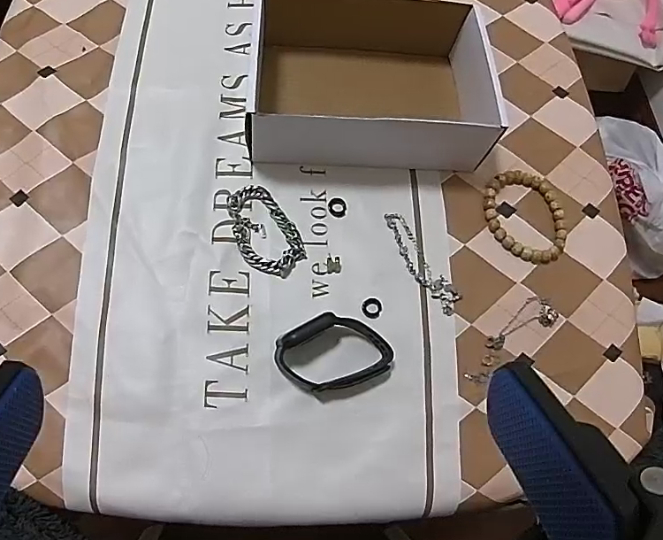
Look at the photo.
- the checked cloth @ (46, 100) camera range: 388 mm.
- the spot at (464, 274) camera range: 394 mm.
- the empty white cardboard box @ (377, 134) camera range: 359 mm.
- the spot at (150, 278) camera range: 363 mm.
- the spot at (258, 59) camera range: 348 mm.
